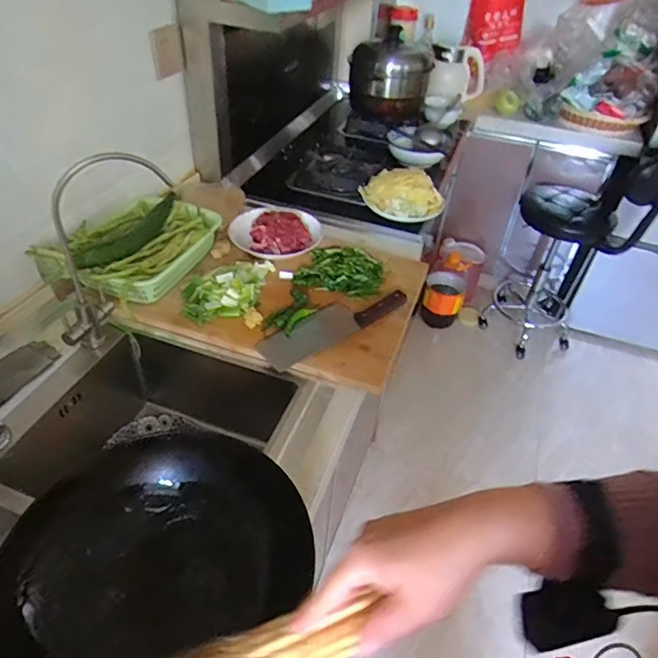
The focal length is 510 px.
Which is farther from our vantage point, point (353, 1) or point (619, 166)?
point (619, 166)

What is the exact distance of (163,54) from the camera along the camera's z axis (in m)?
1.034

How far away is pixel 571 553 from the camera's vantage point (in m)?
0.334

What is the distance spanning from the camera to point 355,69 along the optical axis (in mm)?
1435

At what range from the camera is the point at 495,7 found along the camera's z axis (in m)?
1.639

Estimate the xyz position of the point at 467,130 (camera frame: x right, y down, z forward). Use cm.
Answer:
(48.5, -69.9, 177.6)

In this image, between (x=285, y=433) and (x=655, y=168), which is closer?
(x=285, y=433)

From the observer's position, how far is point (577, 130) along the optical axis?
1675 millimetres

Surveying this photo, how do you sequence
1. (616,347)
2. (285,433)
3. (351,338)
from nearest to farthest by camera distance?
1. (285,433)
2. (351,338)
3. (616,347)

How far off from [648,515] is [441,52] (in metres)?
1.640

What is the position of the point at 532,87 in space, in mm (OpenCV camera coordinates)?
(656, -780, 1634)

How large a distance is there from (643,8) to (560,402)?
1.461m

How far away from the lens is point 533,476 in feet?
5.353

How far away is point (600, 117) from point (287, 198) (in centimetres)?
108.5

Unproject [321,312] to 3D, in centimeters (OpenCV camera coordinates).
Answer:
(-1.4, -3.1, 92.3)

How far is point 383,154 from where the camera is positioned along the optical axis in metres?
1.441

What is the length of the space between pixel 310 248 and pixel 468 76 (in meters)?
1.028

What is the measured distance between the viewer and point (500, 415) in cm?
177.3

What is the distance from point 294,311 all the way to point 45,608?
556 mm

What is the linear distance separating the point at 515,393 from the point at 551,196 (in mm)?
705

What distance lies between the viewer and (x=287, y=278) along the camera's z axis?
39.26 inches

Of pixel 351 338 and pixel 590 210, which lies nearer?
pixel 351 338

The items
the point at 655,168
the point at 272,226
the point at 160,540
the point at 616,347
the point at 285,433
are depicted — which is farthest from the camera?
the point at 616,347
